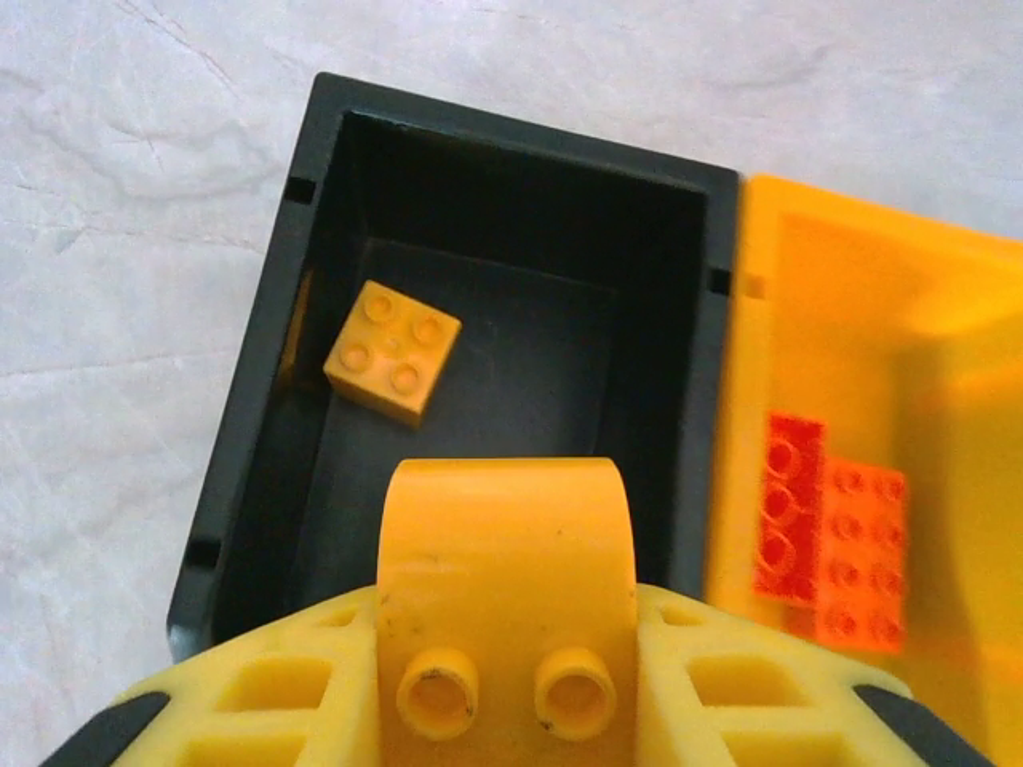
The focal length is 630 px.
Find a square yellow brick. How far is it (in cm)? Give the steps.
Pixel: (394, 350)
Opposite edges: (341, 330), (439, 374)
Apparent span = √((439 − 341)² + (374 − 330)²) = 107 px
Actual span ≈ 3.2 cm
Depth = focal length × actual span / apparent span = 630 × 3.2 / 107 = 18.8 cm
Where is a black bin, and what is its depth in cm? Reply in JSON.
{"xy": [512, 151], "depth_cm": 16.9}
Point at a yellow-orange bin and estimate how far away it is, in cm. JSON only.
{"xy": [894, 290], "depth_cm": 20.3}
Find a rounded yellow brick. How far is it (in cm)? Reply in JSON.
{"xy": [505, 534], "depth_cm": 7.5}
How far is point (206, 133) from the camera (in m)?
0.24
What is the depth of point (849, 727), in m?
0.06
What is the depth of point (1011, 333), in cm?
20.7
